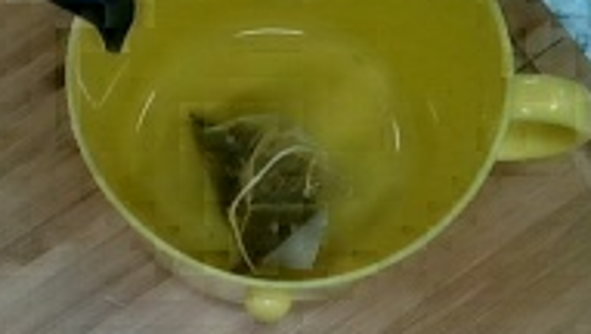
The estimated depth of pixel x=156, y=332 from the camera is 0.294m.
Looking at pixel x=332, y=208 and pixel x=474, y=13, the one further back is pixel x=332, y=208.
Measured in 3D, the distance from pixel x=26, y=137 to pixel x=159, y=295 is 0.069m.
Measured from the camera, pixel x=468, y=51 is 0.256m away.
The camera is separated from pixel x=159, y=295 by 0.297m.
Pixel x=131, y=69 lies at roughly 0.287m from the camera.
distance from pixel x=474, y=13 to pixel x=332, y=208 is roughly 0.080m
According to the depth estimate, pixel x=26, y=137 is 0.307m from the camera.
